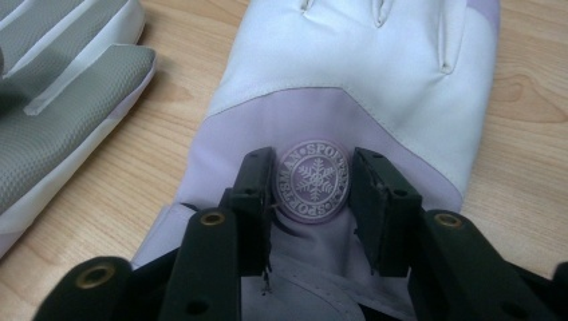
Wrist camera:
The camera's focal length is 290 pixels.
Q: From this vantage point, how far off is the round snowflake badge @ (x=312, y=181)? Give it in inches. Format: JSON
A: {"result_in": 3.6}
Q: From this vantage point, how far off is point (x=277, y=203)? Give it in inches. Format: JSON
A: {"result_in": 3.6}
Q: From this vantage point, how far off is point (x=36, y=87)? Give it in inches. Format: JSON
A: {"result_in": 5.3}
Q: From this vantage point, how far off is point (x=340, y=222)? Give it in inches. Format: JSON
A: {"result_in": 3.6}
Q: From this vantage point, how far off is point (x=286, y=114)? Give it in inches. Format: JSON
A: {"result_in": 3.6}
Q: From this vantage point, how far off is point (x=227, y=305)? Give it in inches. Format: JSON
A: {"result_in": 1.8}
